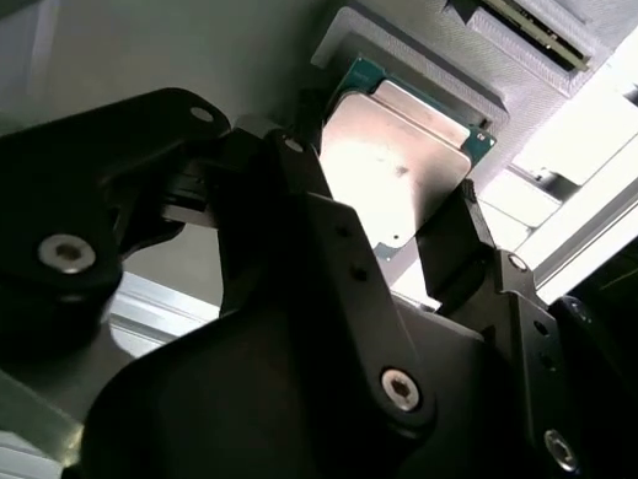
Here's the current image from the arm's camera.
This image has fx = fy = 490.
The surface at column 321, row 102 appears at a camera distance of 14 cm.
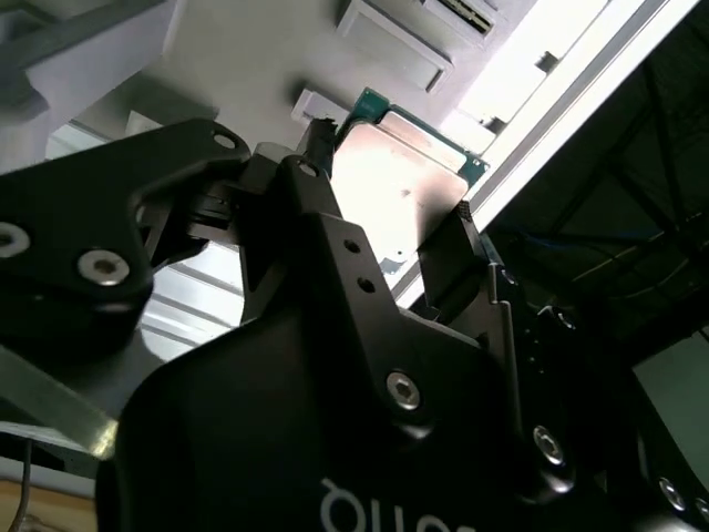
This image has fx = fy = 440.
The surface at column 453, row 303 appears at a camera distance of 14 cm.
